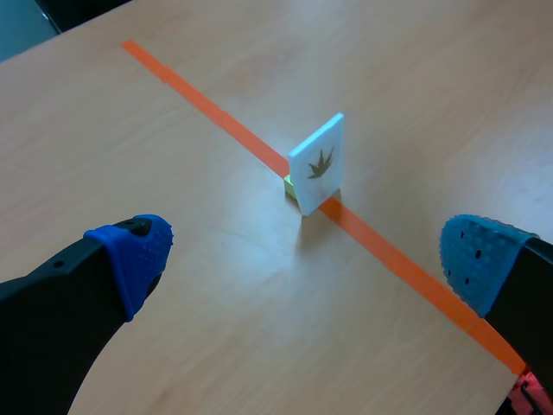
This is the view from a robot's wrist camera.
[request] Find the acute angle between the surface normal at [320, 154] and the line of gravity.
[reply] 82°
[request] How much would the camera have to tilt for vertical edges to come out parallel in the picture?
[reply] 60°
